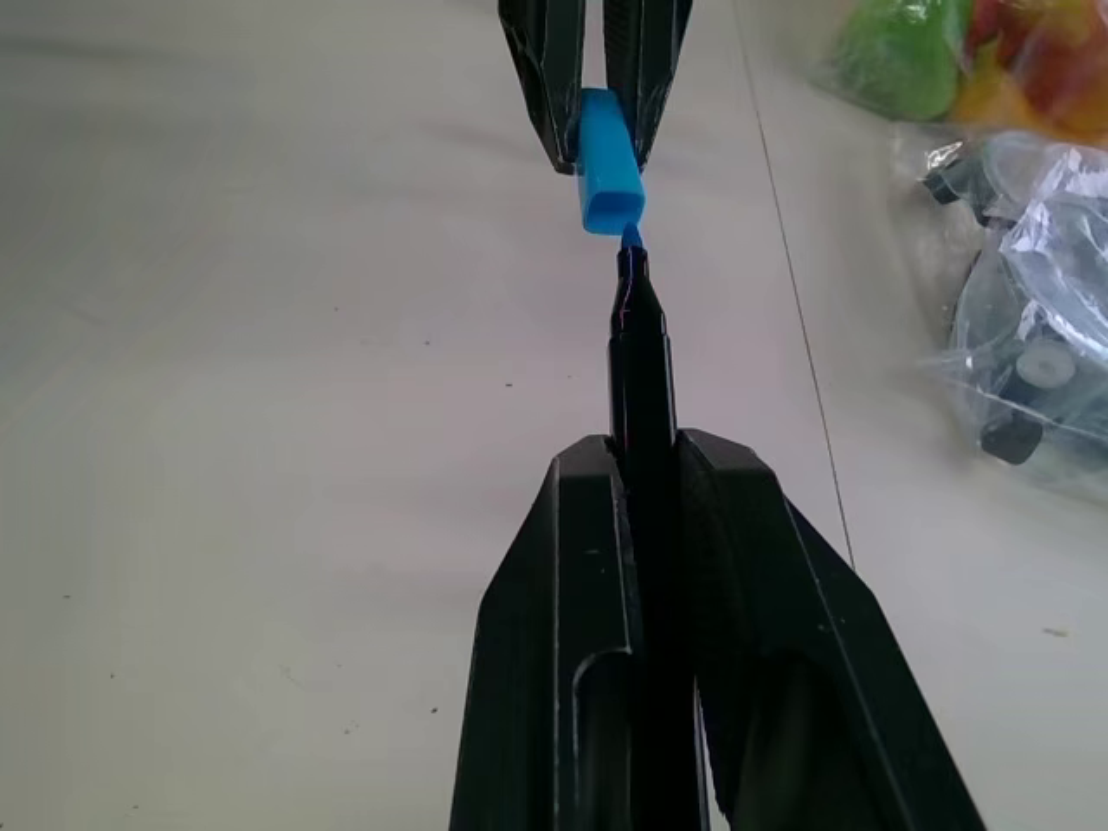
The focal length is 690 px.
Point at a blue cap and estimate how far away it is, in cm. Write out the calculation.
Position in the image: (610, 180)
Opposite edges: (579, 161), (636, 161)
Span in the image = 636 - 579 = 57 px
True span ≈ 1.0 cm
Depth = focal length · true span / span in the image = 690 · 1.0 / 57 = 12.1 cm
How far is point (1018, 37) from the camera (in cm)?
39.8
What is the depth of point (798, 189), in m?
0.393
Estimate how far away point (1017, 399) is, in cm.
32.4
